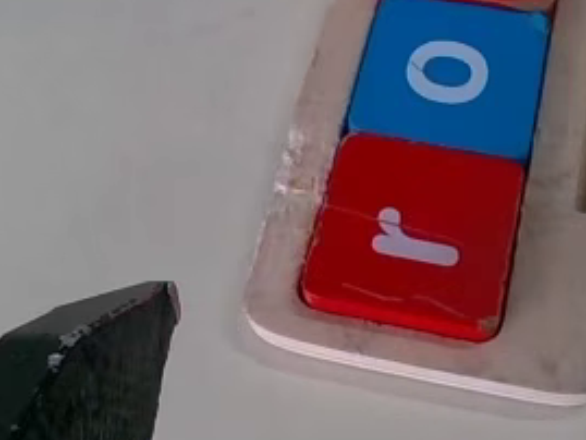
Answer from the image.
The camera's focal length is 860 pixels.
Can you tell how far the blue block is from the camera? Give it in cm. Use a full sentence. Along the camera's viewing axis, the blue block is 14.6 cm out.
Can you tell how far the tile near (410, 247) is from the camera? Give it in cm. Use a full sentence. Along the camera's viewing axis, the tile near (410, 247) is 13.2 cm out.
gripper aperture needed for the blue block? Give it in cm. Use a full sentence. The breadth of the blue block is about 3.0 cm.
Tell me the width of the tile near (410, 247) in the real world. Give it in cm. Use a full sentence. In reality, the tile near (410, 247) is 3.0 cm wide.
